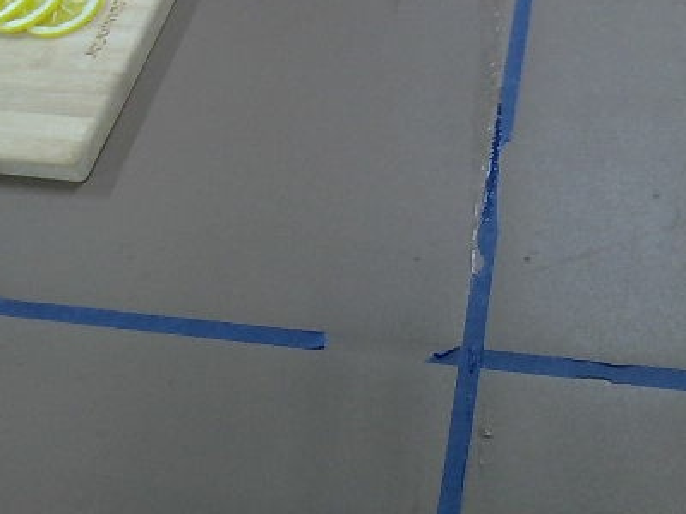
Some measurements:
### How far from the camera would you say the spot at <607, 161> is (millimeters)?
422 millimeters

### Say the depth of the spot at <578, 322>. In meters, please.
0.374 meters

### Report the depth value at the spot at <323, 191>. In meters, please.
0.442 meters

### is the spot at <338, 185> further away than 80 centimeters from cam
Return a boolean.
False

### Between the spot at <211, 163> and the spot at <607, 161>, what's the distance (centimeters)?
22.1 centimeters

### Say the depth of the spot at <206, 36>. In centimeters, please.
52.7 centimeters

